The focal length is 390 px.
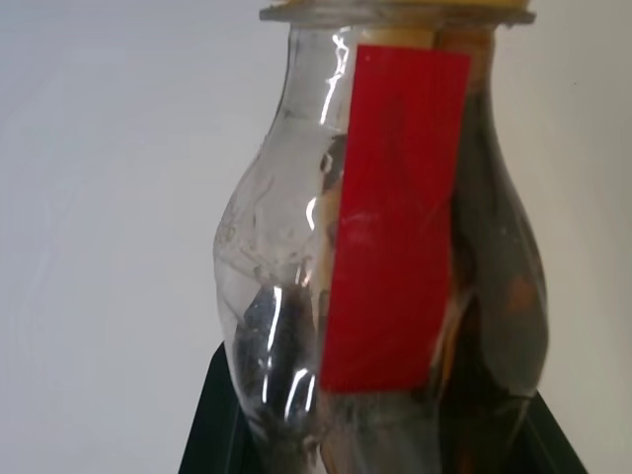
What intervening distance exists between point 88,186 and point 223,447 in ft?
1.050

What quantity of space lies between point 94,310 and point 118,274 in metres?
0.039

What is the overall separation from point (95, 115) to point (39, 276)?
144 mm

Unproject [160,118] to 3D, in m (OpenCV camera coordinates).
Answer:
(-0.125, -0.097, 0.311)

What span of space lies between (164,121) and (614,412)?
39.7 centimetres

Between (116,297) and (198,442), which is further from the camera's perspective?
(116,297)

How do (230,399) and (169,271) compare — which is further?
(169,271)

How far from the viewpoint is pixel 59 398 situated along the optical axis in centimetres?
32.8

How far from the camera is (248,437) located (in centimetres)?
6.3

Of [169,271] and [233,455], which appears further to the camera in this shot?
[169,271]

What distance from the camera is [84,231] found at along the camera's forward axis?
12.63 inches

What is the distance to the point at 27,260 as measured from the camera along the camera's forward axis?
326 mm

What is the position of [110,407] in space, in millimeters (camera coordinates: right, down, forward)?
(-175, 144, 329)

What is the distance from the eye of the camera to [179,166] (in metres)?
0.312

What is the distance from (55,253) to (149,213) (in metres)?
0.089

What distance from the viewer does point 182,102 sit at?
1.015 feet

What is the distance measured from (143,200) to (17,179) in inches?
4.47

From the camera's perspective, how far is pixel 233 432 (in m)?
0.062

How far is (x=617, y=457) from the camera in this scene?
0.272m

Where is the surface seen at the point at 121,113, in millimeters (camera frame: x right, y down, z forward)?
(-157, -102, 313)

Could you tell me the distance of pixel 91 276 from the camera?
0.323 meters
